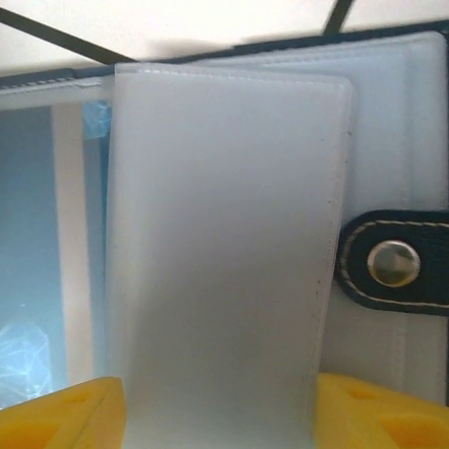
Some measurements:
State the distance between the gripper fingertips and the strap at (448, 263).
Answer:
roughly 2.2 inches
